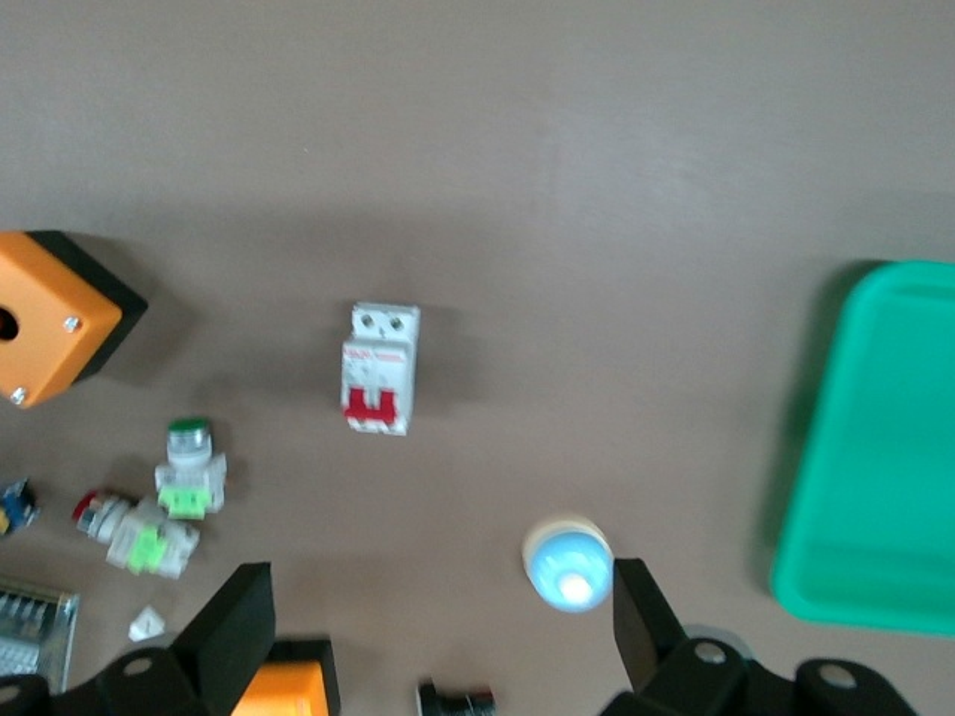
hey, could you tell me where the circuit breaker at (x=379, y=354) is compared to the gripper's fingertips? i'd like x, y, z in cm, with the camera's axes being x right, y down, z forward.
(-4.8, -6.3, 17.4)
